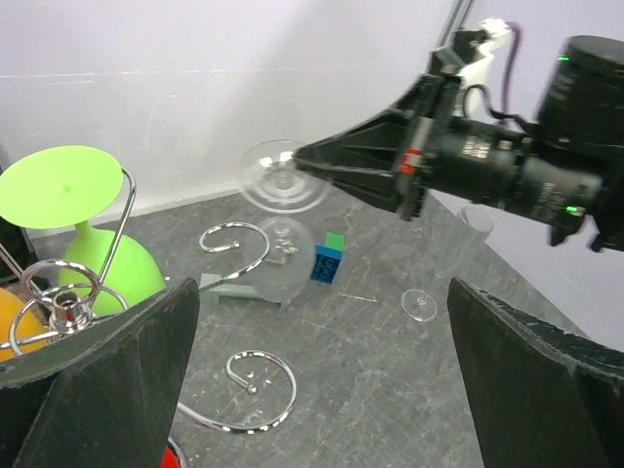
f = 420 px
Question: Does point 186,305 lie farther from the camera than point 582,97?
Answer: Nope.

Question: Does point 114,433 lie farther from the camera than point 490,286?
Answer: Nope.

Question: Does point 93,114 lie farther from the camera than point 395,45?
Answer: Nope.

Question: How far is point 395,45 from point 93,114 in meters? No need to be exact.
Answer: Estimated: 0.58 m.

